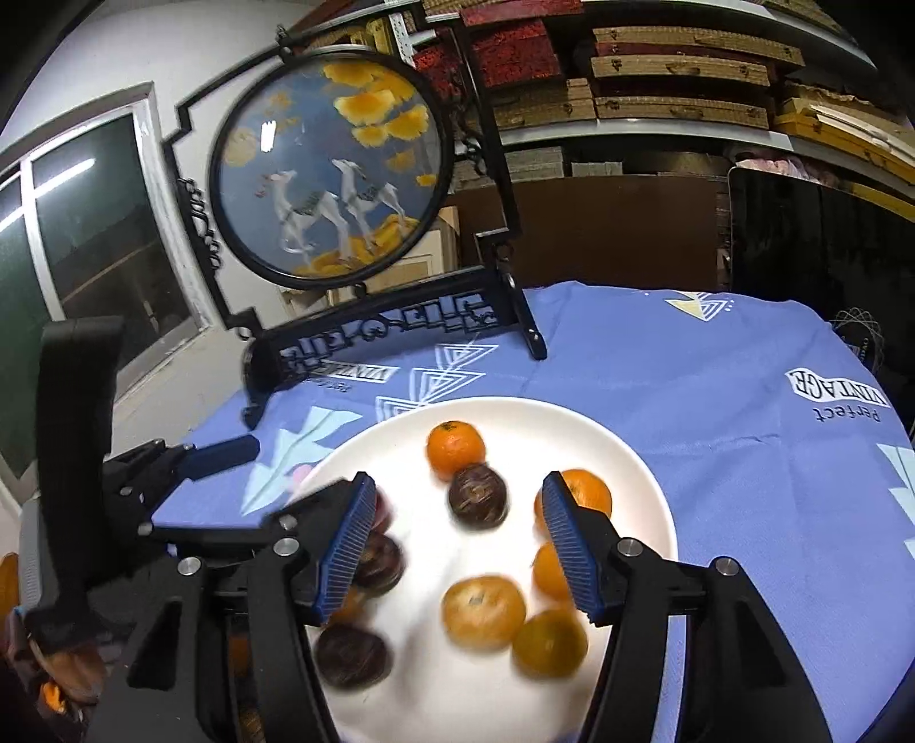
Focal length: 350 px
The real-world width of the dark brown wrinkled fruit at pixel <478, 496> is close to 1.5 inches.
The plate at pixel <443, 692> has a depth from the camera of 5.2 inches.
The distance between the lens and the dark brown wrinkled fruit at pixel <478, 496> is 8.4 inches.
